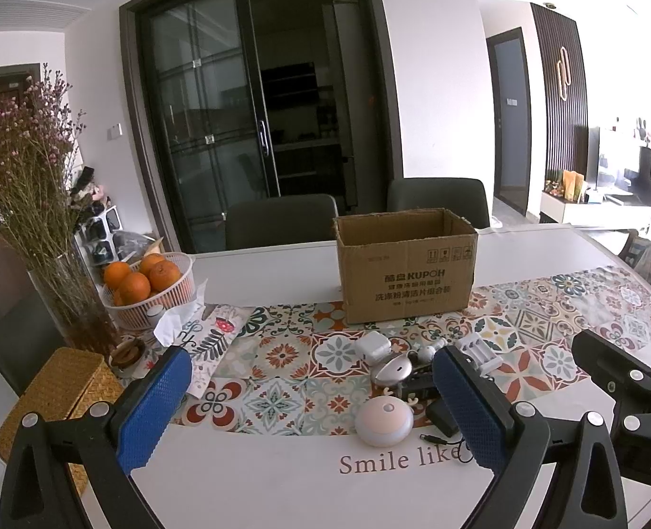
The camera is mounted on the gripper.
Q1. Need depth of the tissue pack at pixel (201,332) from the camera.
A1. About 438 mm from the camera.

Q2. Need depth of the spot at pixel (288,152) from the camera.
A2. About 3116 mm from the camera.

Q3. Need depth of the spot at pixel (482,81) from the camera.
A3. About 1258 mm from the camera.

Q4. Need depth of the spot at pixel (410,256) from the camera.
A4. About 435 mm from the camera.

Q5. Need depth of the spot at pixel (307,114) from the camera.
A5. About 2891 mm from the camera.

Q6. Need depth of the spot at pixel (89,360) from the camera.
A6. About 331 mm from the camera.

